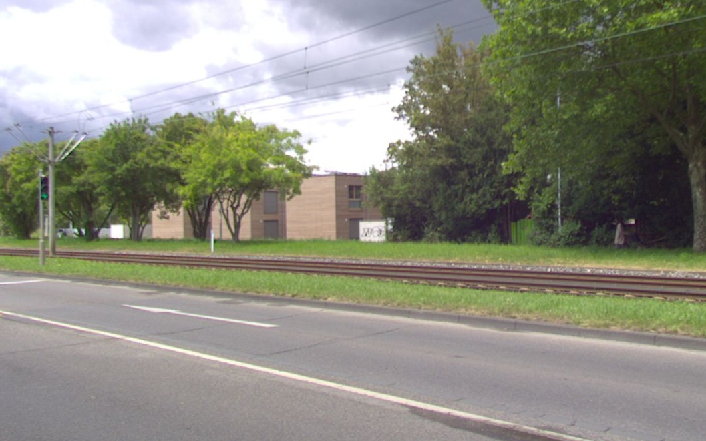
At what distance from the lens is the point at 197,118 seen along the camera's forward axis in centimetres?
4514

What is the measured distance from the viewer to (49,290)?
16875 millimetres

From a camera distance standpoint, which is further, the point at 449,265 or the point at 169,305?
the point at 449,265

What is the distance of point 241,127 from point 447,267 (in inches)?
784

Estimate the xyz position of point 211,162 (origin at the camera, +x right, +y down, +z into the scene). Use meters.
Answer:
(-7.77, -3.13, 37.70)

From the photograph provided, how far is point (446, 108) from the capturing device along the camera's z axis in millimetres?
37171

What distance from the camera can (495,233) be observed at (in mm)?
36602

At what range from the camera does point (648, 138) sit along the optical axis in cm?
2745

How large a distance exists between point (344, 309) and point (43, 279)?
41.9ft

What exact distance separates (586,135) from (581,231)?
34.3ft

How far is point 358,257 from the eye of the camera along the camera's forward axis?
1087 inches

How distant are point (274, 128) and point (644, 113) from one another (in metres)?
21.3

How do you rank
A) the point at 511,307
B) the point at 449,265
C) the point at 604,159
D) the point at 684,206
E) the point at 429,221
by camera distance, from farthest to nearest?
the point at 429,221 → the point at 684,206 → the point at 604,159 → the point at 449,265 → the point at 511,307

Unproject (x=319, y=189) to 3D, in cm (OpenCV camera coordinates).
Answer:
(-286, -261, 5907)

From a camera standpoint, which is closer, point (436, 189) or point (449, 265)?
point (449, 265)

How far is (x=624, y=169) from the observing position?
27401 mm

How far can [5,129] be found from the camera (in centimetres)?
3918

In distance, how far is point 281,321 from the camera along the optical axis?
10900 millimetres

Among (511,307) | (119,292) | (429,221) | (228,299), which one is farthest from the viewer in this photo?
(429,221)

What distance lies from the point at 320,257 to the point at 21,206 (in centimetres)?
4196

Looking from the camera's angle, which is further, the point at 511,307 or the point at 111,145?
the point at 111,145

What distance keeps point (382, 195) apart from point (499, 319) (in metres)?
33.8

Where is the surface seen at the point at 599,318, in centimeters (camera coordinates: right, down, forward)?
(334, 129, 879)
